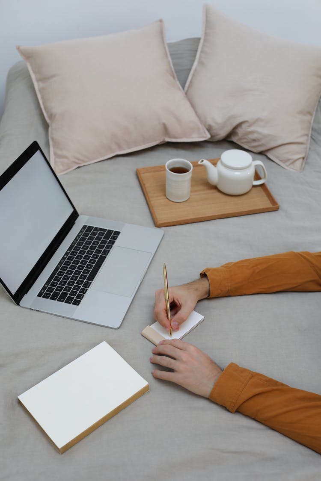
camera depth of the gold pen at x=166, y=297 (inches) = 56.8
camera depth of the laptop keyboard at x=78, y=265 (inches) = 62.9
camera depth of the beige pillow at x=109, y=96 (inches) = 75.4
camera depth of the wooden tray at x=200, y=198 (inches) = 71.6
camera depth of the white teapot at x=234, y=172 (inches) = 70.2
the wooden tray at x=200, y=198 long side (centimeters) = 36.6
